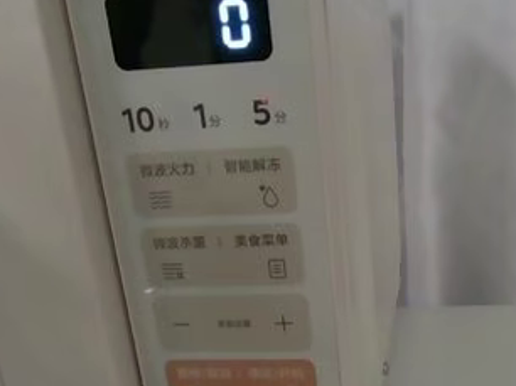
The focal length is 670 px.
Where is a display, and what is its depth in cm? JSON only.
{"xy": [199, 26], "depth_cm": 20.6}
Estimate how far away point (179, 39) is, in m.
0.21
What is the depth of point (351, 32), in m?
0.27
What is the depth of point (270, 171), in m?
0.22
